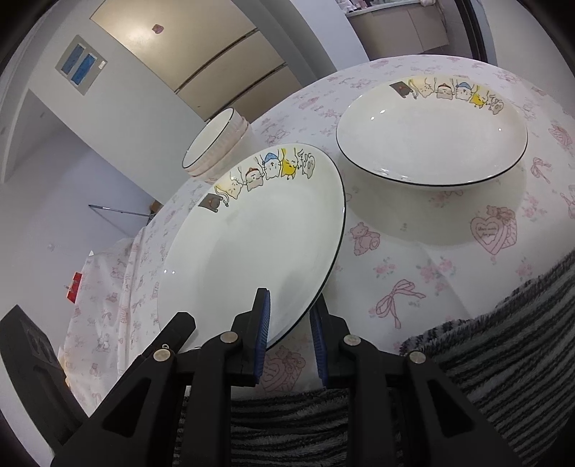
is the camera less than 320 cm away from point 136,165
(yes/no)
Yes.

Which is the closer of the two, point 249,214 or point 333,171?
Point 333,171 is closest.

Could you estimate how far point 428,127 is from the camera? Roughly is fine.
Looks like 18 cm.

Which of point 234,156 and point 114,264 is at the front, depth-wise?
Point 234,156 sits closer.

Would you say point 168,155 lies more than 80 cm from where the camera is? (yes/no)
Yes.

